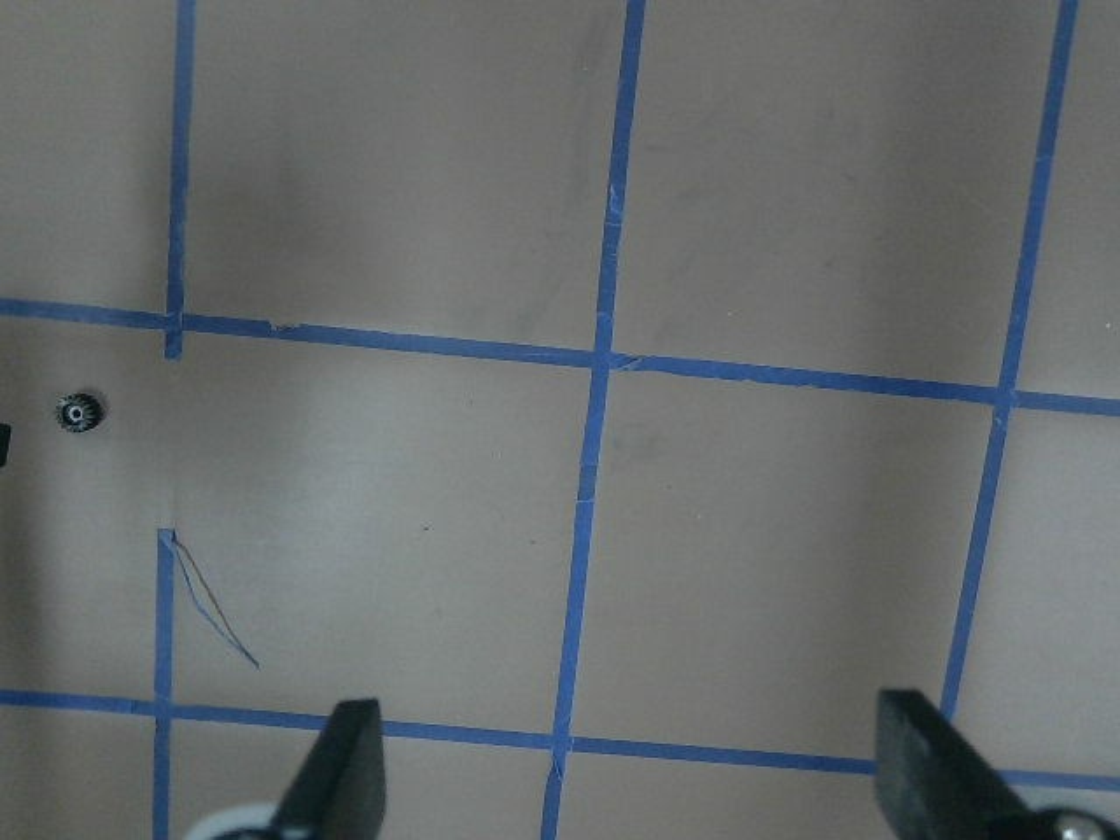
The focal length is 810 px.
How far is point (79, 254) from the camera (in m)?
0.460
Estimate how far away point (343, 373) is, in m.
0.472
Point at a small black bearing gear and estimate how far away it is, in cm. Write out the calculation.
Pixel: (79, 412)
Endpoints: (58, 422), (99, 402)
Size in pixels = √((99 − 58)² + (422 − 402)²) = 46 px
Real size ≈ 2.5 cm
Distance from the camera = focal length × real size ÷ size in pixels = 810 × 2.5 ÷ 46 = 44.0 cm
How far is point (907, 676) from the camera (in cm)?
50.5
